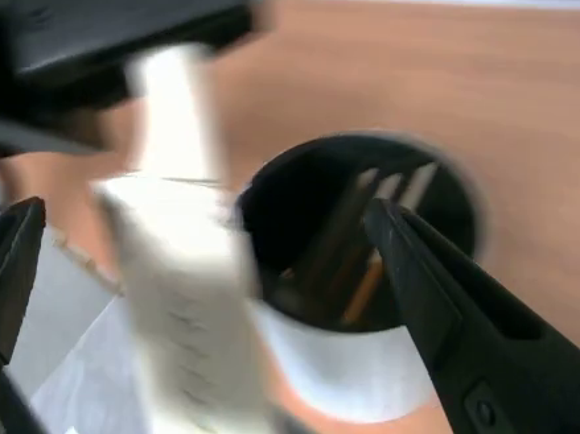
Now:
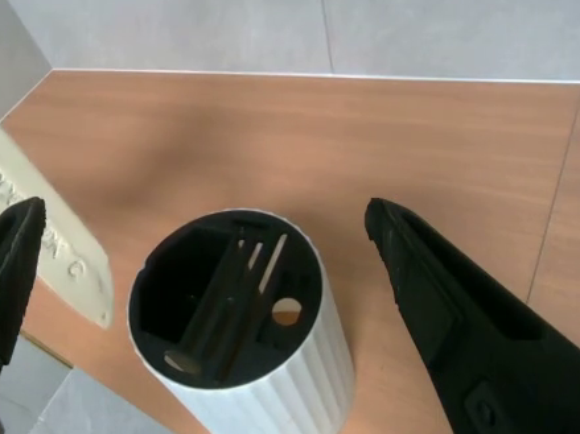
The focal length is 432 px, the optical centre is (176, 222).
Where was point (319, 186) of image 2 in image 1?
[426, 127]
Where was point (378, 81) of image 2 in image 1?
[515, 5]
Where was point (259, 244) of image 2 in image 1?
[394, 176]
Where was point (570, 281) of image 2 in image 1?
out of view
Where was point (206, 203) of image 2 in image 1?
[289, 139]
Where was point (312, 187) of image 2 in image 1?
[418, 129]
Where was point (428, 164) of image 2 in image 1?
[574, 107]
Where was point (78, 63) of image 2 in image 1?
out of view
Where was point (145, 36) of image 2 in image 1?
out of view
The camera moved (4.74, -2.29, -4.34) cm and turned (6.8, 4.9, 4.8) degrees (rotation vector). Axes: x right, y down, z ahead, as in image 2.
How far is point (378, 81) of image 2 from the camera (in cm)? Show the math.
In image 1: (515, 5)
Lens distortion: too large to triangulate
Estimated depth: about 59.5 cm
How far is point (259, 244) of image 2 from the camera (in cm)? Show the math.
In image 1: (394, 176)
Lens distortion: small
With the camera's turn undone = (394, 176) rotated by (-6.8, -4.9, -4.8) degrees = (346, 212)
Shift in x = 346 - 259 = 87 px
Pixels from centre = 346 - 176 = 170 px
Depth = (focal length * move right - pixels from centre * move ahead) / shift = (432 * 4.74 - 170 * (-4.34)) / 87 = (2047.68 - (-737.8)) / 87 = 2785.48 / 87 = 32.0 cm
